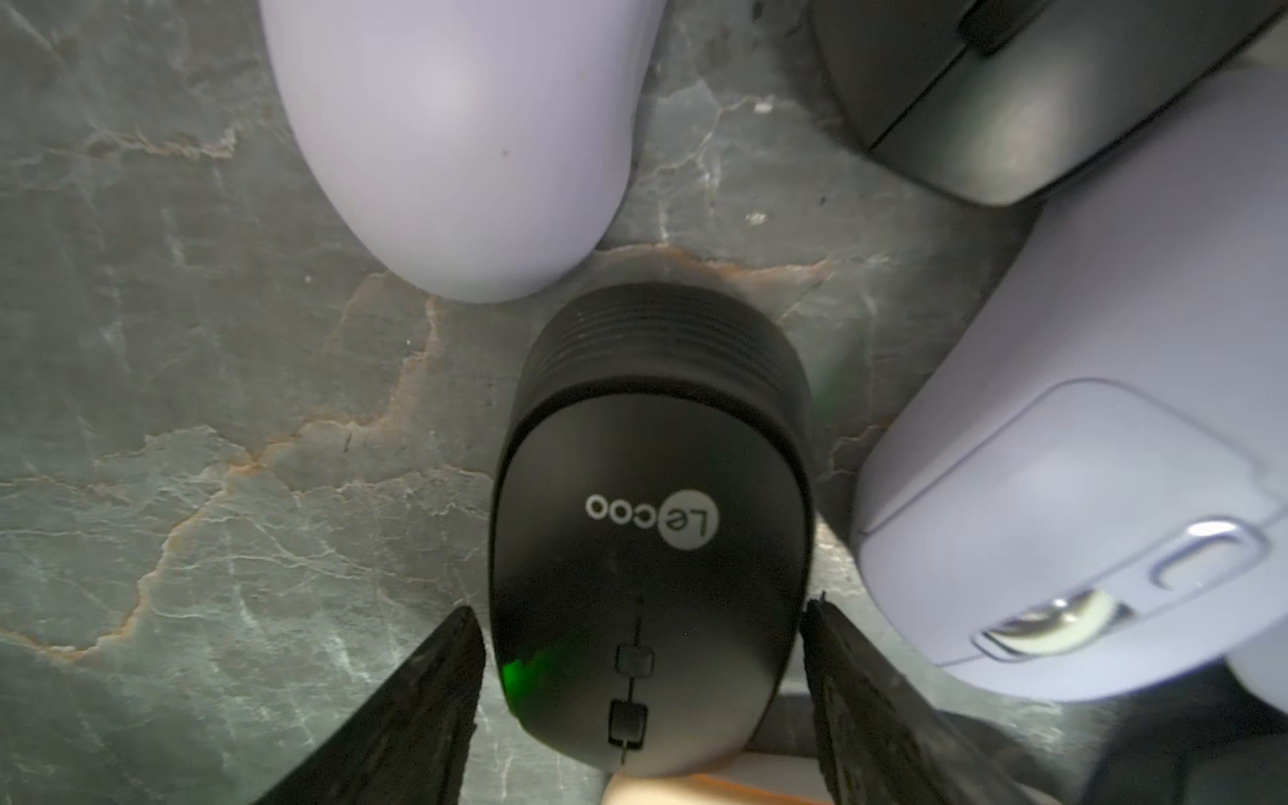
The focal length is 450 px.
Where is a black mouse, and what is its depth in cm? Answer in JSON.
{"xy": [648, 487], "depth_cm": 7.0}
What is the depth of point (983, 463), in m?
0.07
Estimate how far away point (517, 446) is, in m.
0.07
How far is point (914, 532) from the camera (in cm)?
7.8
